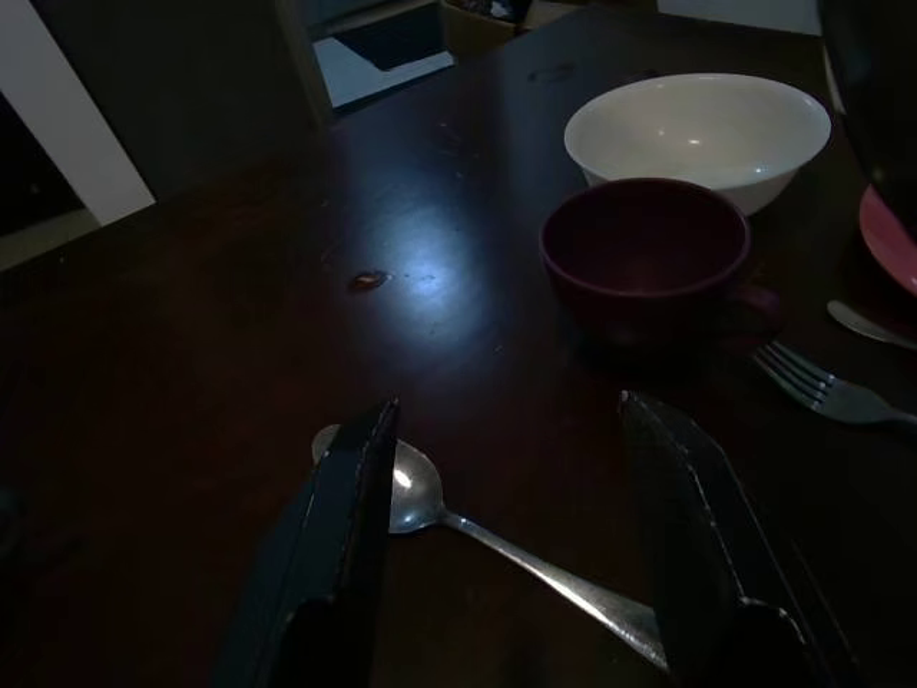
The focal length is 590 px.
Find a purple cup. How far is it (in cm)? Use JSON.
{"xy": [645, 257], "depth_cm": 32.3}
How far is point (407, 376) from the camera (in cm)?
32.7
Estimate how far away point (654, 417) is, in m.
0.094
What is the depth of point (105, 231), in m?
0.506
